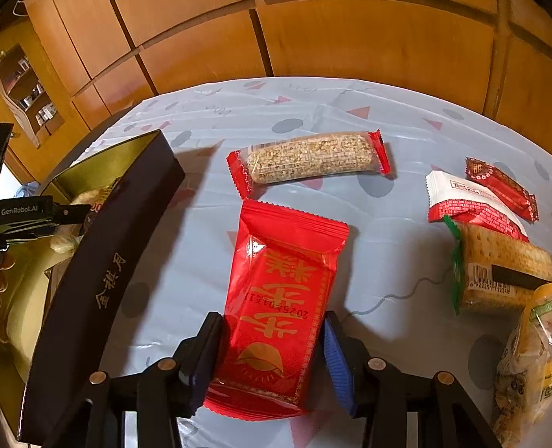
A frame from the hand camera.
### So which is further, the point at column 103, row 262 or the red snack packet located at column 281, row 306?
The point at column 103, row 262.

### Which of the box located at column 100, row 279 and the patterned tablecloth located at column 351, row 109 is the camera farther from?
The patterned tablecloth.

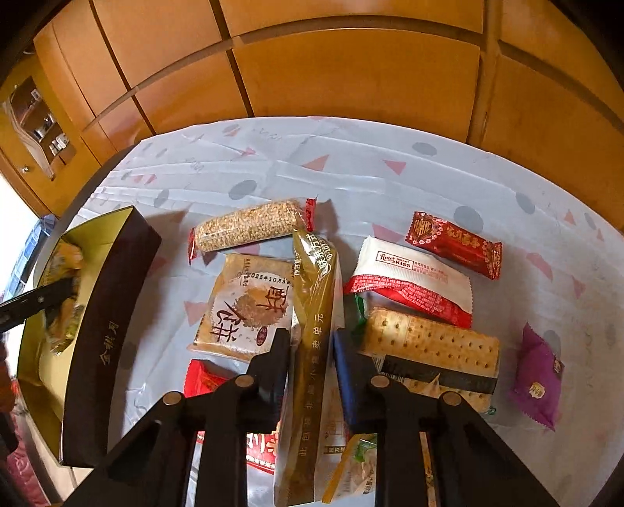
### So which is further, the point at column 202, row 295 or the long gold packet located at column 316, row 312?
The point at column 202, row 295.

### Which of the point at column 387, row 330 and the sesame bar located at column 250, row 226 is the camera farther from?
The sesame bar located at column 250, row 226.

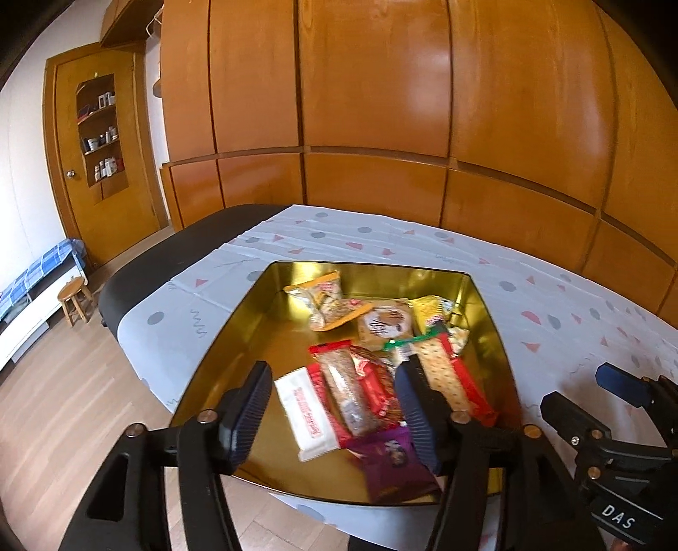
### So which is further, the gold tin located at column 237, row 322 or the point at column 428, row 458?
The gold tin located at column 237, row 322.

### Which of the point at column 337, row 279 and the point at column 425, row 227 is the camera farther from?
The point at column 425, row 227.

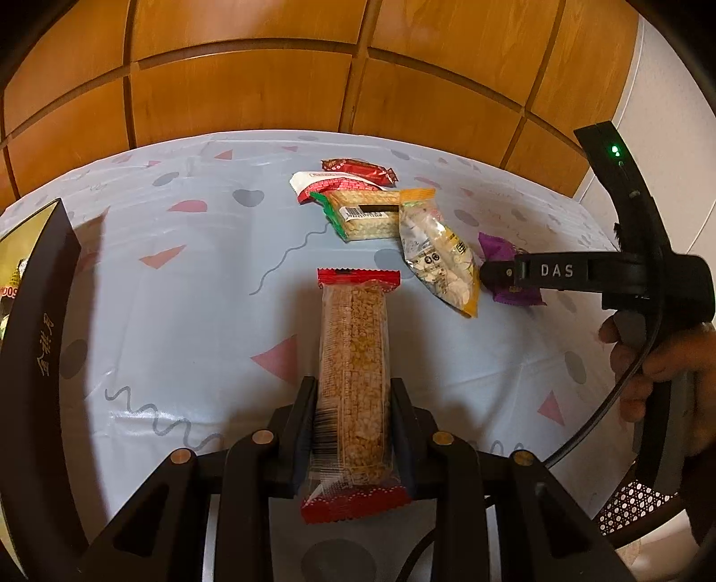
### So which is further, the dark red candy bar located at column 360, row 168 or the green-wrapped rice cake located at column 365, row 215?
The dark red candy bar.

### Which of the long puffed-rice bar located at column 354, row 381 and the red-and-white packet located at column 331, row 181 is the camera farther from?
The red-and-white packet.

